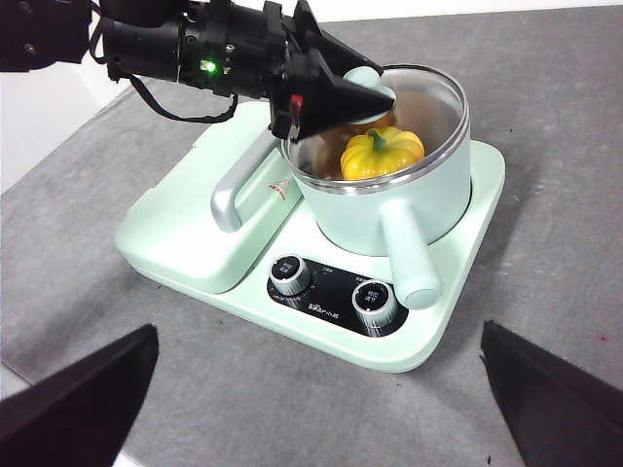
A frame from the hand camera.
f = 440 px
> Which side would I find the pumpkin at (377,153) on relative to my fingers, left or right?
right
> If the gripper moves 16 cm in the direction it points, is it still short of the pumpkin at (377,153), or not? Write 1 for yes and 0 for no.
1
